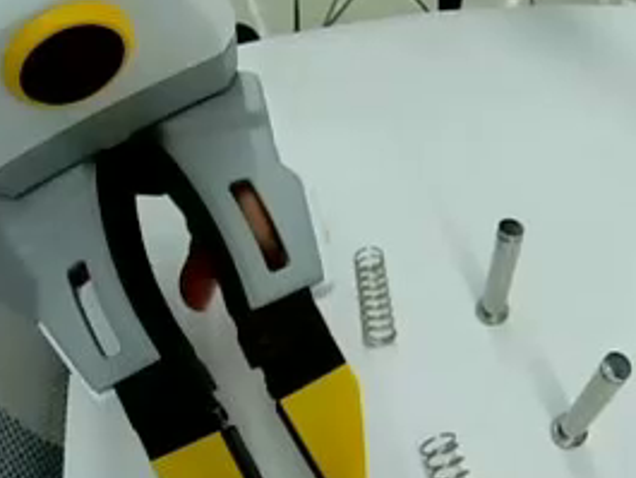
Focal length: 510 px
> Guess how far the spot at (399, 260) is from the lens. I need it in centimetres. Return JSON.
{"estimate_cm": 27.5}
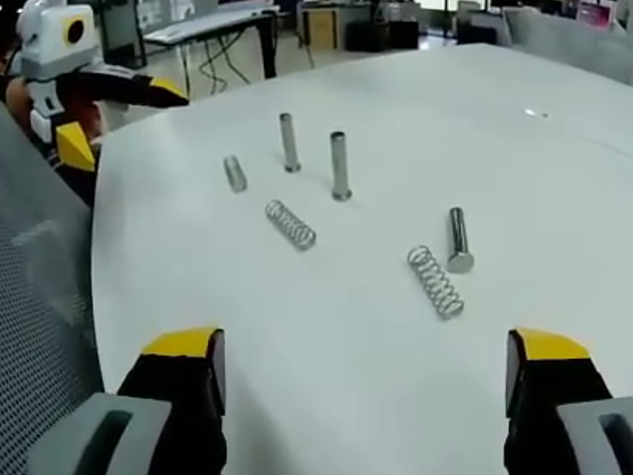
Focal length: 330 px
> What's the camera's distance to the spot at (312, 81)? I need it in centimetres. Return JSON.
{"estimate_cm": 60.9}
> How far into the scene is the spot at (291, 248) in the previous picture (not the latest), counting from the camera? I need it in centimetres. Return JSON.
{"estimate_cm": 13.3}
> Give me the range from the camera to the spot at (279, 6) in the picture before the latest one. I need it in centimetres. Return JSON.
{"estimate_cm": 237.6}
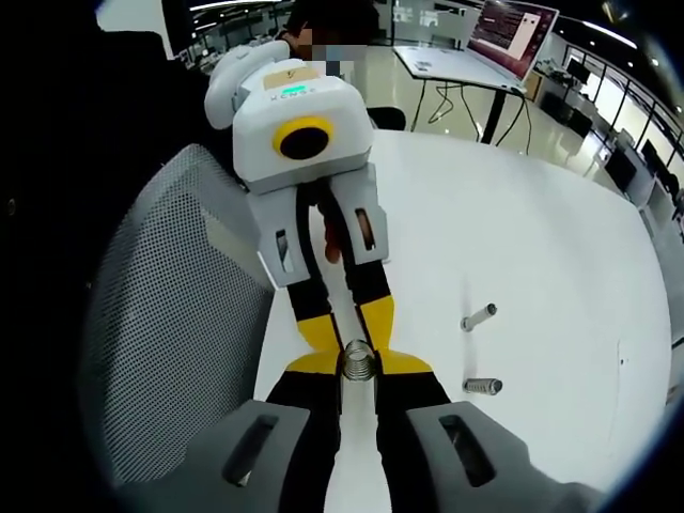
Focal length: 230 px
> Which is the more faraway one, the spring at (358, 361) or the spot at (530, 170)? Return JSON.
{"estimate": "spot at (530, 170)"}
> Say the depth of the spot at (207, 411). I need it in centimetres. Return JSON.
{"estimate_cm": 16.4}
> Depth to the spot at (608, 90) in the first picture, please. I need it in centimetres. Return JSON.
{"estimate_cm": 38.8}
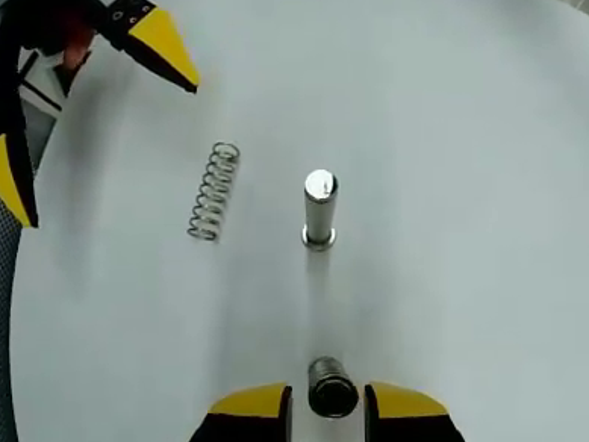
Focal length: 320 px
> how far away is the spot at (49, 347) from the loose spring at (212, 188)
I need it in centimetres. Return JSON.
{"estimate_cm": 14.8}
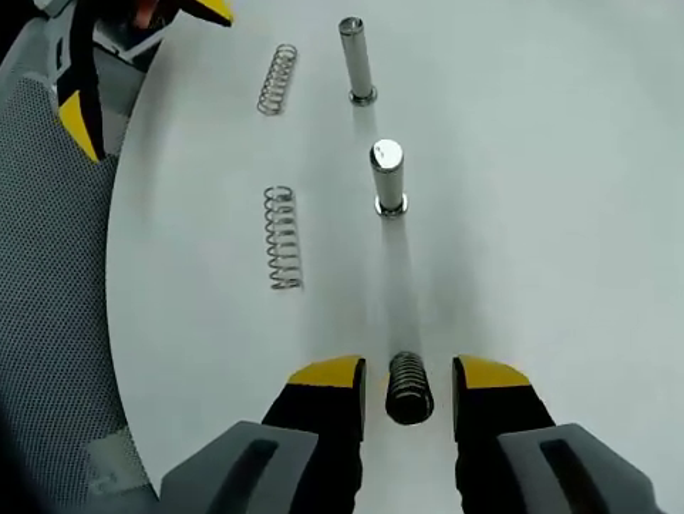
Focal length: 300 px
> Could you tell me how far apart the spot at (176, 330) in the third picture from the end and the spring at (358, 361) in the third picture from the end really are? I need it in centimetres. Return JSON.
{"estimate_cm": 17.2}
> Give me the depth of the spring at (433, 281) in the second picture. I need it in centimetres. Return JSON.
{"estimate_cm": 20.1}
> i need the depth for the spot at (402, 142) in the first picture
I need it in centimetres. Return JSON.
{"estimate_cm": 35.2}
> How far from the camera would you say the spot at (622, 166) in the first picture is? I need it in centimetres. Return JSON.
{"estimate_cm": 31.4}
